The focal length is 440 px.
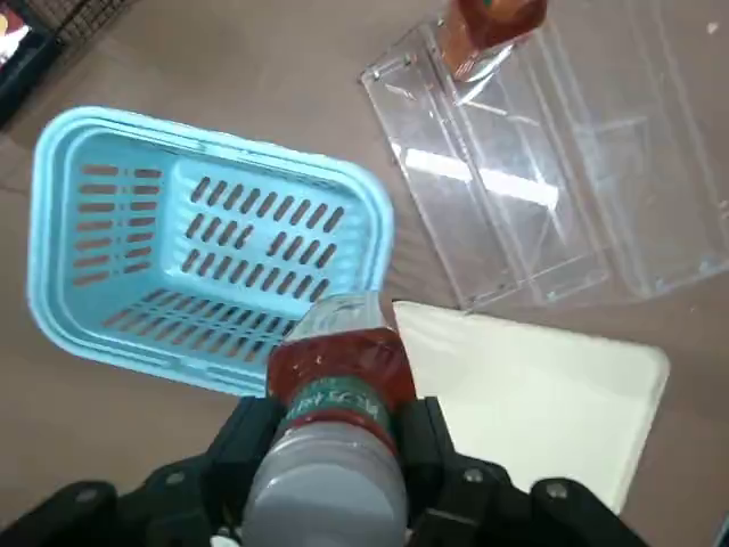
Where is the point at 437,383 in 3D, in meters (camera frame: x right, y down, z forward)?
(0.094, 0.141, 0.591)

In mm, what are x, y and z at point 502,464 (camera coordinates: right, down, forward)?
(187, 258, 608)

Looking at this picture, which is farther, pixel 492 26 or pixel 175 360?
pixel 175 360

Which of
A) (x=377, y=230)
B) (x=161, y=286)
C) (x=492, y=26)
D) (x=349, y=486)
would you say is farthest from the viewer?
(x=161, y=286)

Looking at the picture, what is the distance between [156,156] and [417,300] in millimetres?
359

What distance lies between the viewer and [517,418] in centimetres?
59.2

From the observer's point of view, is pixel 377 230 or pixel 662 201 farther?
pixel 662 201

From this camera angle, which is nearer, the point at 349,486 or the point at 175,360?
the point at 349,486

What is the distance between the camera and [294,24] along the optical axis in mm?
514

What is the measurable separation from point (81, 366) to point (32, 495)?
0.785 feet

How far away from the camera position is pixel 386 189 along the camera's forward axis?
546 mm

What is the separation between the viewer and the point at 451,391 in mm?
591

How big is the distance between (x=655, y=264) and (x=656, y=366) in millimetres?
134

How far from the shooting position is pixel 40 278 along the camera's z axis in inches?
16.15

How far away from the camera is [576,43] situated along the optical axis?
499 millimetres

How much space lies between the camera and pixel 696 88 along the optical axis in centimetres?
50.0

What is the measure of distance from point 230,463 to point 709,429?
69.1 centimetres

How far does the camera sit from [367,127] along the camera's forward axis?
533mm

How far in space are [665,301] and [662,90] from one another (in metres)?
0.252

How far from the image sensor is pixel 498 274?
55.6 cm

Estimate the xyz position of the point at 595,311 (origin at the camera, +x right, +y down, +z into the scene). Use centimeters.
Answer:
(28.9, 4.3, 55.7)

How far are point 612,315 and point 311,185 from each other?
41.4 cm

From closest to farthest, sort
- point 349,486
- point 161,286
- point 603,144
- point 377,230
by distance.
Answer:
point 349,486 → point 377,230 → point 603,144 → point 161,286
